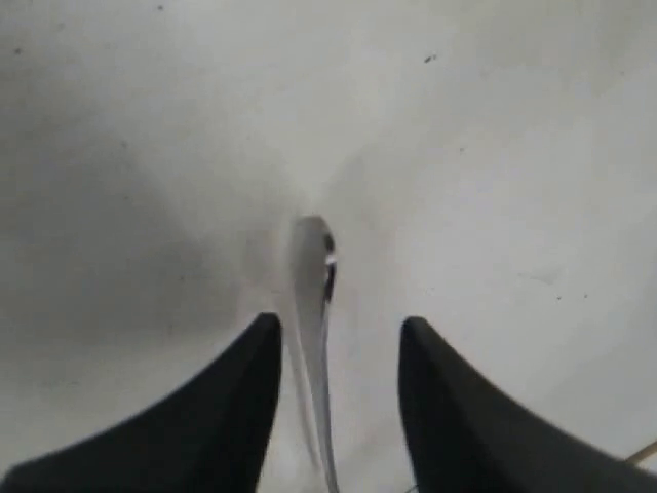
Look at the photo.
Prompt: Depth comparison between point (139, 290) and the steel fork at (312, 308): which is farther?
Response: steel fork at (312, 308)

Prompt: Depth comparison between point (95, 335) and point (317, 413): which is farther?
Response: point (317, 413)

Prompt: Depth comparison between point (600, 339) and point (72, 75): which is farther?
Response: point (600, 339)

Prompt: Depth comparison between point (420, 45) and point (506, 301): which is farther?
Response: point (506, 301)

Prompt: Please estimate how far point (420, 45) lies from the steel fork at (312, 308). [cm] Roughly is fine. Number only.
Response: 8

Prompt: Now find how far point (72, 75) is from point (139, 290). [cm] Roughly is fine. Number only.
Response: 5

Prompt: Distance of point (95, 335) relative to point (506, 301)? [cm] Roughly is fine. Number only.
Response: 15

